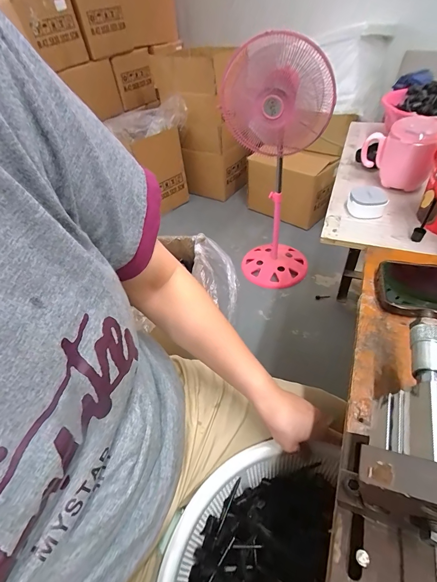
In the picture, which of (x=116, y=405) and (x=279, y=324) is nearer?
(x=116, y=405)

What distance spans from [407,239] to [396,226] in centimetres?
3.5

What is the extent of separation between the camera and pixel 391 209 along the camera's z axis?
49.6 centimetres

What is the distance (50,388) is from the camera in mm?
159

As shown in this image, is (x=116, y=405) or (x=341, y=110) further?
(x=341, y=110)

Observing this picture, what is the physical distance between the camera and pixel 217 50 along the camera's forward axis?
4.836 ft

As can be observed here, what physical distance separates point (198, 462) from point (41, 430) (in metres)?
0.288

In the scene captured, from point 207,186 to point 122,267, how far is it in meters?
1.707

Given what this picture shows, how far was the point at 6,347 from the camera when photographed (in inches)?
5.66

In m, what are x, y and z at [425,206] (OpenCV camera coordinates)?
(0.299, -0.123, 0.441)

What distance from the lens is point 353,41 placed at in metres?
1.154

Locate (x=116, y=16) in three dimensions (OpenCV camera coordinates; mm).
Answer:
(-574, -1555, 1721)

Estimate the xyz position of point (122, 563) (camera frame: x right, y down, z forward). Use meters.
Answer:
(-0.088, 0.249, 0.278)

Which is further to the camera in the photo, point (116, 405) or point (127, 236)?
point (127, 236)

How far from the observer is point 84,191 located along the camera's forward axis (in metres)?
0.204

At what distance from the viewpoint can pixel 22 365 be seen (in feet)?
0.488

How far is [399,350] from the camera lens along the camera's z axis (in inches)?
12.14

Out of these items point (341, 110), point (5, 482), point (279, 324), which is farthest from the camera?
point (341, 110)

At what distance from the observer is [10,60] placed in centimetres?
15.2

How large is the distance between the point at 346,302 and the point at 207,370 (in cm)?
93.5

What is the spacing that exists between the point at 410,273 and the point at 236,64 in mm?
779

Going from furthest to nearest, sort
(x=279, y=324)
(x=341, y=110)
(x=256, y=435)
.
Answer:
(x=341, y=110)
(x=279, y=324)
(x=256, y=435)

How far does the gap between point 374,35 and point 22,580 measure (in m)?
1.889
